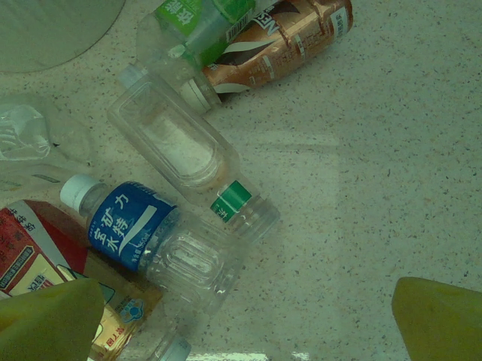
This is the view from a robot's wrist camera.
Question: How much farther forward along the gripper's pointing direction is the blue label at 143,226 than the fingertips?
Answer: ~113 mm

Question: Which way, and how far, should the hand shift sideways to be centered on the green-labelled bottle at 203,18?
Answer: Left: 35 mm

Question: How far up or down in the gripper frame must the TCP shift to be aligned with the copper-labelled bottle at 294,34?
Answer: Up: 76 mm

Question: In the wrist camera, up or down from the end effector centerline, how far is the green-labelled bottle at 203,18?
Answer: Up: 88 mm

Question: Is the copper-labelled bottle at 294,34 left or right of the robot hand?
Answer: Right

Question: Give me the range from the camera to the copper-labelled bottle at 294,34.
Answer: ~245 mm

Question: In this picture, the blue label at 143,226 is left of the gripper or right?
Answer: Left

